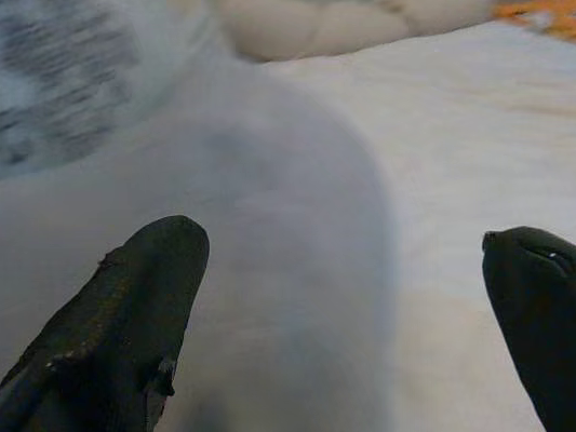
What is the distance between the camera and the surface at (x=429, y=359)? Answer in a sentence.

The depth of the surface at (x=429, y=359) is 339 mm.

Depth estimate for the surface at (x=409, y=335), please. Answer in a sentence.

From the lens, the surface at (x=409, y=335) is about 361 mm away.

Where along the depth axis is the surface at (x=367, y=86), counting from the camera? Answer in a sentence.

The depth at the surface at (x=367, y=86) is 872 mm.

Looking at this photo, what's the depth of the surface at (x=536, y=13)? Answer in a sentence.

The surface at (x=536, y=13) has a depth from the camera of 1066 mm.

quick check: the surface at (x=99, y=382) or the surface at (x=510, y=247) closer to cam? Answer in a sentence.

In this photo, of the surface at (x=99, y=382) and the surface at (x=510, y=247), the one closer to the camera is the surface at (x=99, y=382).

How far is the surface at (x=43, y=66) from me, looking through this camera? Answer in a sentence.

As far as I can tell, the surface at (x=43, y=66) is 297 mm from the camera.

